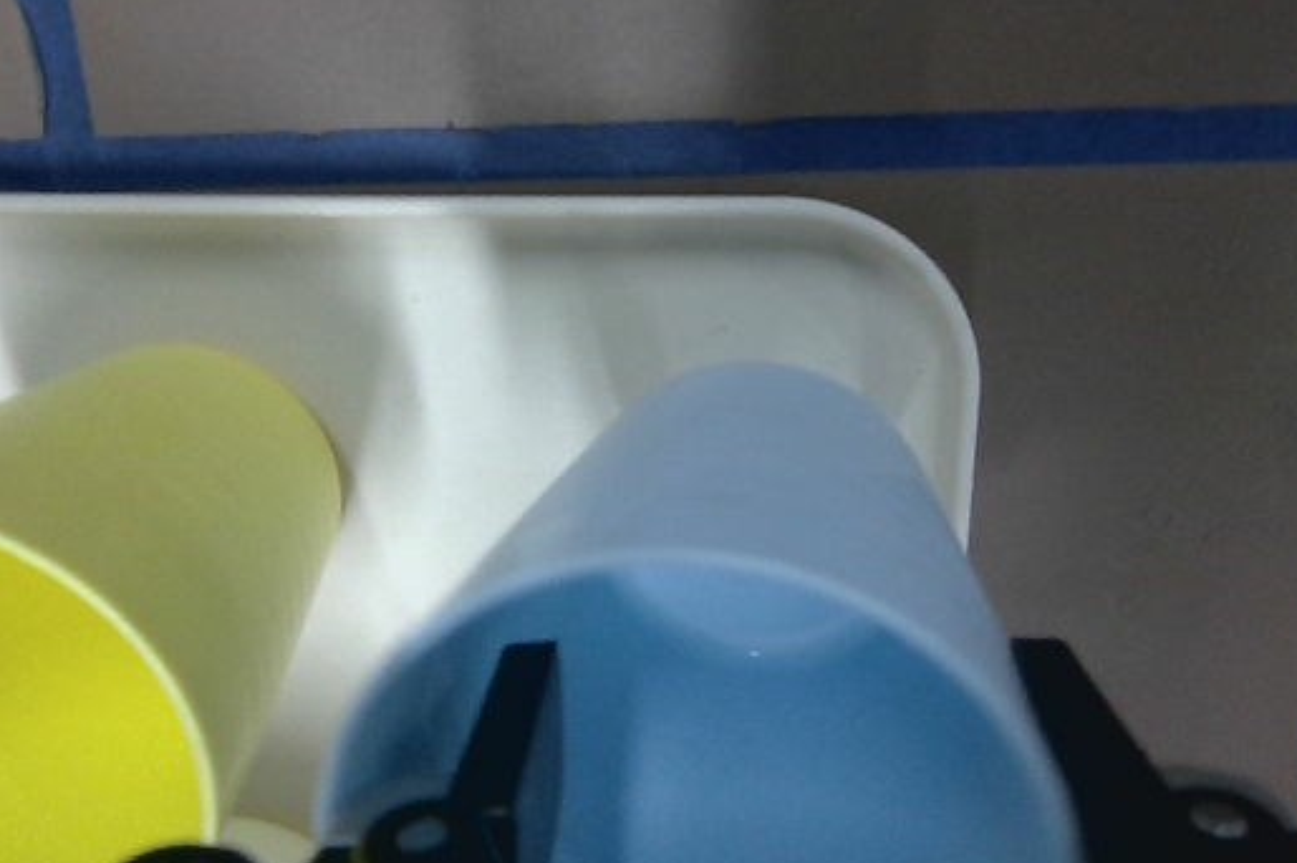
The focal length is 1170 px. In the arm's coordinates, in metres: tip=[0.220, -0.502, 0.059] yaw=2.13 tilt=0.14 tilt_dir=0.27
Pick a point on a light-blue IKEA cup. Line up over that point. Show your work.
Light-blue IKEA cup: at (793, 702)
Going straight down, the gripper lands at: (774, 564)
Error right in the image ≈ 0.002 m
Error up in the image ≈ -0.015 m
Image right, in the arm's axes = (cos(yaw), sin(yaw)) = (cos(2.13), sin(2.13)) = (-0.531, 0.848)
Image up, in the arm's axes = (-sin(yaw), cos(yaw)) = (-0.848, -0.531)
Move = error right × image right + error up × image up = 0.002 × (-0.531, 0.848) + (-0.015) × (-0.848, -0.531) = (0.012, 0.010) m
Target = tip + move = (0.220, -0.502) + (0.012, 0.010) = (0.232, -0.492) m
Distance to move = √(0.012² + 0.010²) = 0.016 m
Already lined up (within 0.02 m)? 0.016 < 0.02, so yes
